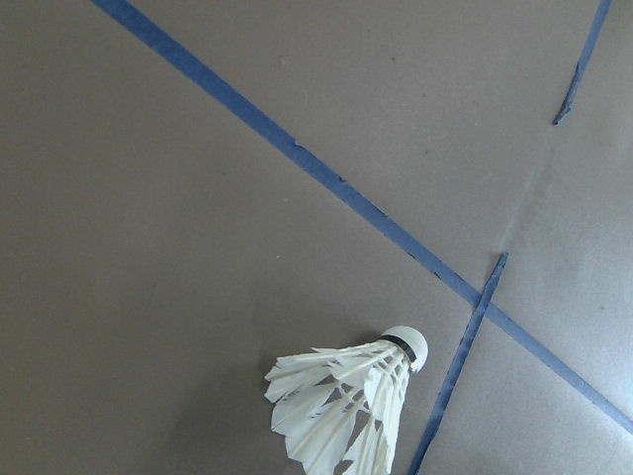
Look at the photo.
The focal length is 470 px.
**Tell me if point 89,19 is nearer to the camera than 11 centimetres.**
No

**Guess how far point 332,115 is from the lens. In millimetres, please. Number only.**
245

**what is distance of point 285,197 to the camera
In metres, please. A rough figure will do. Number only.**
0.23

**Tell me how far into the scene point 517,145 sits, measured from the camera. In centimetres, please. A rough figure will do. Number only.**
32

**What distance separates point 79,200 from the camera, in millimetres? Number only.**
185

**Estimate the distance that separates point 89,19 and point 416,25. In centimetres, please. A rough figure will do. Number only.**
18

